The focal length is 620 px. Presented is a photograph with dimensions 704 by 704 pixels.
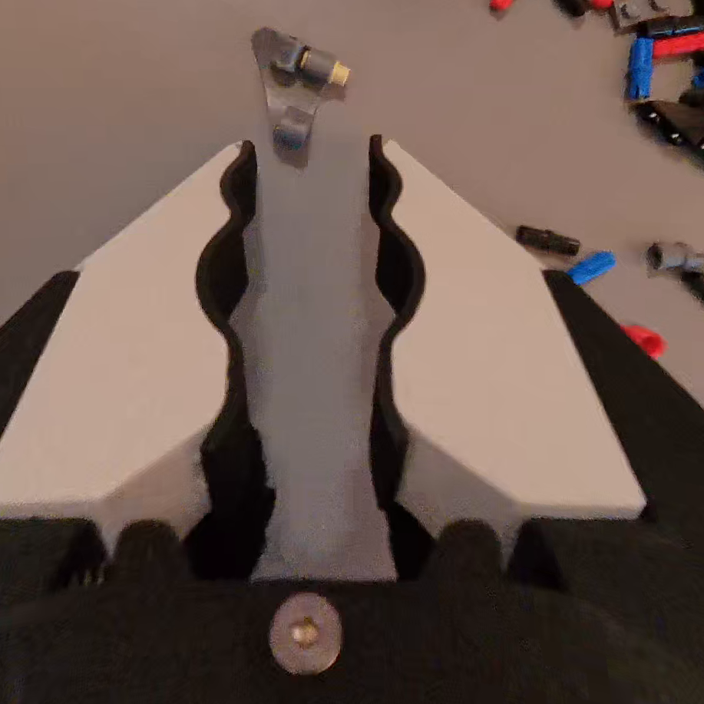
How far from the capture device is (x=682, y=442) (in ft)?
0.249

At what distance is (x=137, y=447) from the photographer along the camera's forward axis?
0.071 m

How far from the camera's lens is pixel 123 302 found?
3.38 inches

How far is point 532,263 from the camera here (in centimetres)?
9.6

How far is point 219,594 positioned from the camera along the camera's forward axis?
2.26 inches

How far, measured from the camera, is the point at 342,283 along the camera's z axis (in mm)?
167

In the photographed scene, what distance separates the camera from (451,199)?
0.108 m

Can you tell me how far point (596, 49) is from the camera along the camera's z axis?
15.5 cm
